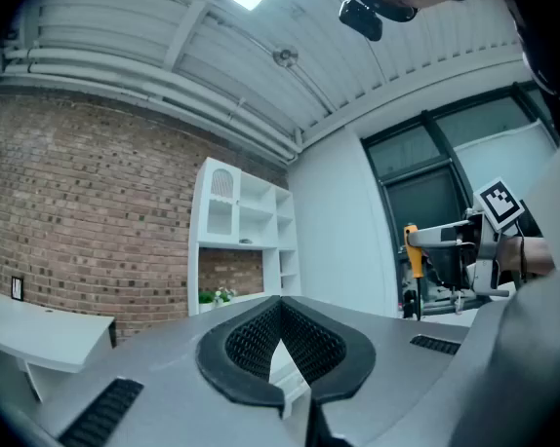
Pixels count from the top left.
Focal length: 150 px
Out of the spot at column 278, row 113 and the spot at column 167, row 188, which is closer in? The spot at column 167, row 188
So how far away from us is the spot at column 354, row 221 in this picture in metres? 1.43 m
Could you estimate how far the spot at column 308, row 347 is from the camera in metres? 0.07 m
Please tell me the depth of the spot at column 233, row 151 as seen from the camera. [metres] 1.63 m
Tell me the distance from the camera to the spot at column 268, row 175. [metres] 1.97 m
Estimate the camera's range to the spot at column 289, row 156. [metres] 1.94 m
